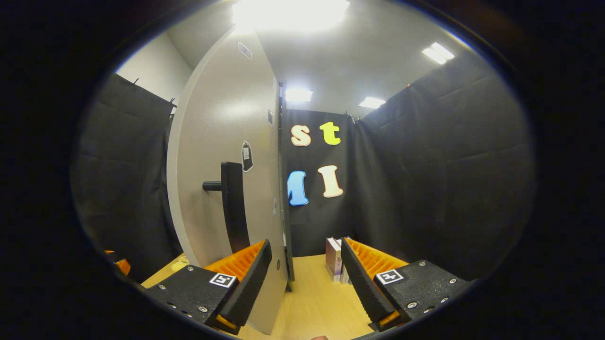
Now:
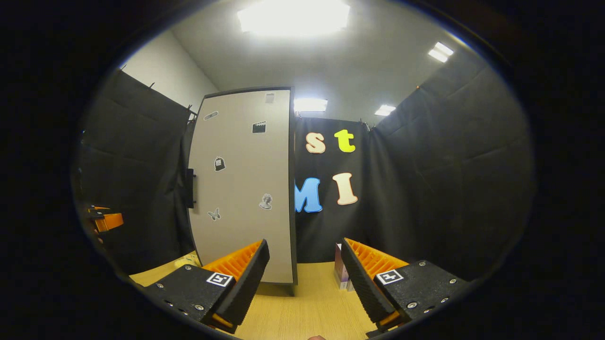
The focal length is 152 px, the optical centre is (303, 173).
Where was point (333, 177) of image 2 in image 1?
[319, 170]
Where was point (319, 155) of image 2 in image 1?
[305, 147]
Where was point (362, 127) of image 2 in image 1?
[347, 120]
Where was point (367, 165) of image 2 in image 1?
[353, 158]
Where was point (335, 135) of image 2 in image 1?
[321, 127]
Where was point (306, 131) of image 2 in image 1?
[292, 123]
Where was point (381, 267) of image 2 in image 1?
on the gripper
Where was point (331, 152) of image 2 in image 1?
[316, 144]
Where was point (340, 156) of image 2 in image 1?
[325, 148]
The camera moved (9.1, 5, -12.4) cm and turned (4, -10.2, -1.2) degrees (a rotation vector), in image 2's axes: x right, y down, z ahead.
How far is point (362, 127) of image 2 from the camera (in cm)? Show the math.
Same point in image 1: (347, 120)
Lens distortion: too large to triangulate
Depth by eye ~ 146.3 cm
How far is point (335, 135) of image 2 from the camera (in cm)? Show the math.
Same point in image 1: (321, 127)
Lens distortion: too large to triangulate
Depth by eye ~ 139.0 cm
